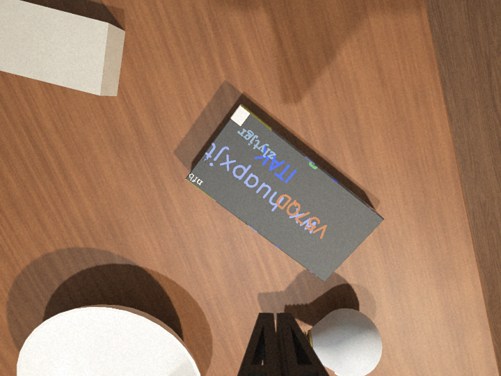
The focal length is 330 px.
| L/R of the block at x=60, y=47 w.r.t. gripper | Left |
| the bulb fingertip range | 7.3 in |
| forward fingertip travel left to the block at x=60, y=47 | 6.1 in |
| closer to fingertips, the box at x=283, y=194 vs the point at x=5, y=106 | The box at x=283, y=194 |
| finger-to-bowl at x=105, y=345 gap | 11.7 in |
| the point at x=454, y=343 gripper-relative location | Right by 7.8 in, down by 5.9 in, forward by 6.9 in |
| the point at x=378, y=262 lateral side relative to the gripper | Right |
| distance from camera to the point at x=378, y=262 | 12.4 in |
